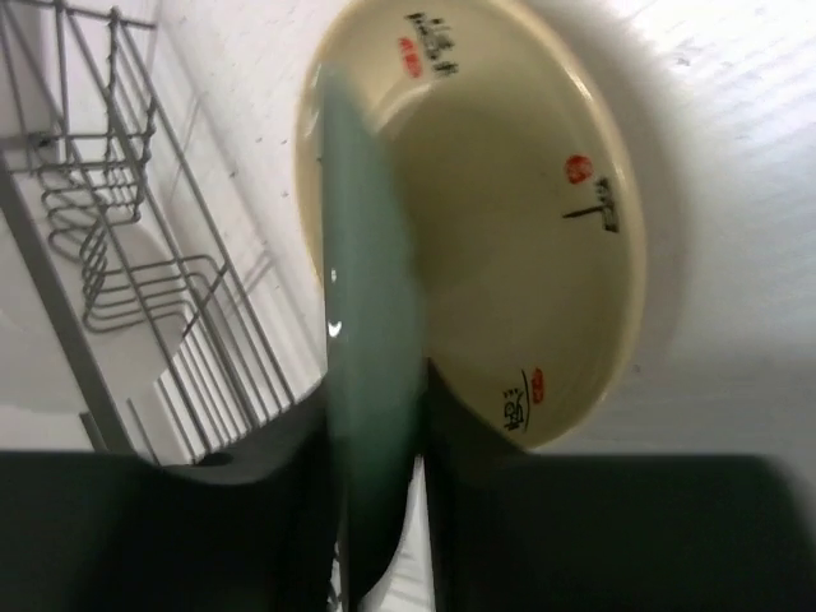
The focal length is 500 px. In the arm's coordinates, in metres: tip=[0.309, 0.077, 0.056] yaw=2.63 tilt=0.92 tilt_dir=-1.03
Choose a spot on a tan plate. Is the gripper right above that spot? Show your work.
Tan plate: at (510, 256)
Spot straight below the gripper: (474, 327)
Gap right in the picture ≈ 0.011 m
Gap up in the picture ≈ 0.029 m
Picture right, in the arm's axes = (cos(yaw), sin(yaw)) = (cos(2.63), sin(2.63)) = (-0.872, 0.490)
Picture up, in the arm's axes = (-sin(yaw), cos(yaw)) = (-0.490, -0.872)
Move = gap right * picture right + gap up * picture up = 0.011 * (-0.872, 0.490) + 0.029 * (-0.490, -0.872) = (-0.024, -0.020) m
New position = tip + move = (0.309, 0.077) + (-0.024, -0.020) = (0.285, 0.057) m
Length of the move = sqrt((-0.024)^2 + (-0.020)^2) = 0.031 m
Lined up (within 0.02 m)? 0.031 >= 0.02, so no
